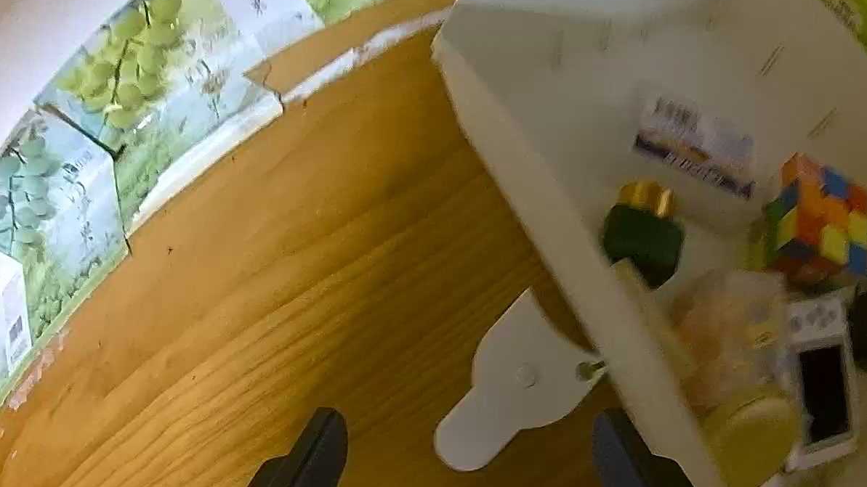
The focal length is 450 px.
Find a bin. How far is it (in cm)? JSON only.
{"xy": [536, 120], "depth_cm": 24.3}
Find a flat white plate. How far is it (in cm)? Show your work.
Pixel: (507, 387)
Endpoints: (440, 459), (563, 336)
Span in the image = sqrt((563 - 440)^2 + (459 - 336)^2) = 174 px
Actual span ≈ 8.4 cm
Distance from the camera = focal length * actual span / span in the image = 450 * 8.4 / 174 = 21.7 cm
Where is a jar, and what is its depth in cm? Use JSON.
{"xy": [739, 366], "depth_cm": 16.4}
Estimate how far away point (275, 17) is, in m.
0.283
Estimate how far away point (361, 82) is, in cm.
26.6
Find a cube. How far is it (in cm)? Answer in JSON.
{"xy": [819, 221], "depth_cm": 16.4}
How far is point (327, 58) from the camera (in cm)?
27.5
